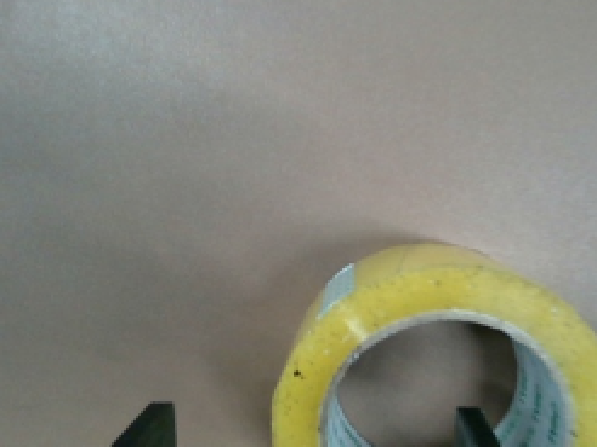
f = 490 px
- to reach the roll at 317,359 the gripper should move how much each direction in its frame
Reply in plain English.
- Seen from the gripper's frame, the fingertips reach the roll at 317,359 by moving 0.1 inches right, 1.3 inches up and 0.8 inches back.
